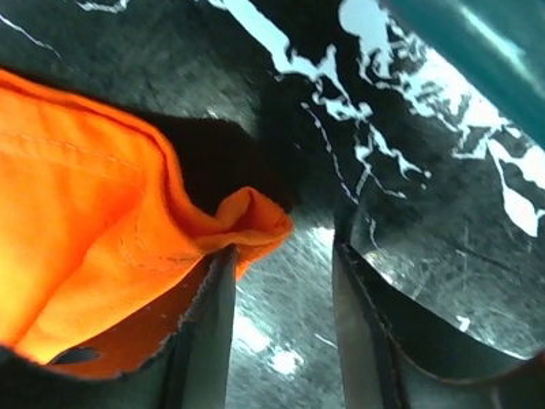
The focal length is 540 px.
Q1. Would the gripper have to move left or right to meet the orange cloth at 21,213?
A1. left

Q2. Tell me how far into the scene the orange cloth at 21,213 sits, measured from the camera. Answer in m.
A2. 0.153

